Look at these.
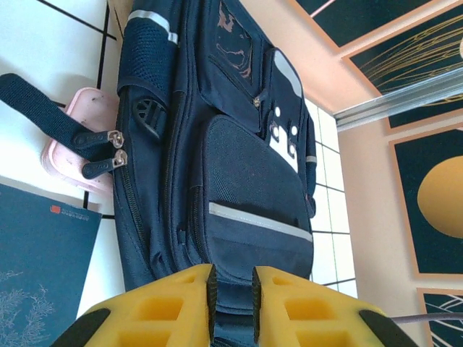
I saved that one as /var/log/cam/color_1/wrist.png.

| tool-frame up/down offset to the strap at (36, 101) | up: 3 centimetres |
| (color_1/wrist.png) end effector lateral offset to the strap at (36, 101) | left: 15 centimetres |
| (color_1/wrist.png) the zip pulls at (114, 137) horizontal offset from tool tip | left: 9 centimetres |
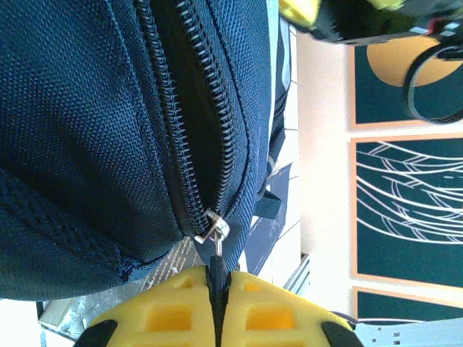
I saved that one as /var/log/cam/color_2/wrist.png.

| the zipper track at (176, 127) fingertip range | 5 centimetres |
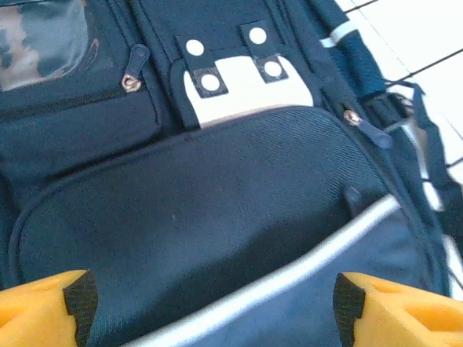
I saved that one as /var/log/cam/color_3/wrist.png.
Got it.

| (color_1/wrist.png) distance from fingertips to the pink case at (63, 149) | 20 centimetres |
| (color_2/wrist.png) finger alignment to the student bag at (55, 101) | left: 4 centimetres, then up: 6 centimetres |
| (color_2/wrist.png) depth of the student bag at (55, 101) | 7 centimetres |
